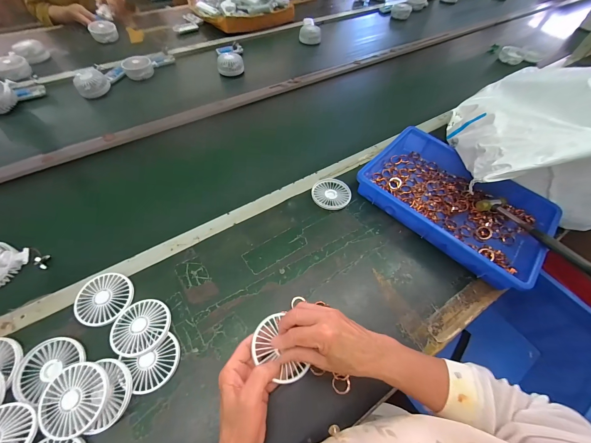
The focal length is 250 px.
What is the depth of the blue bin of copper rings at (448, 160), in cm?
56.7
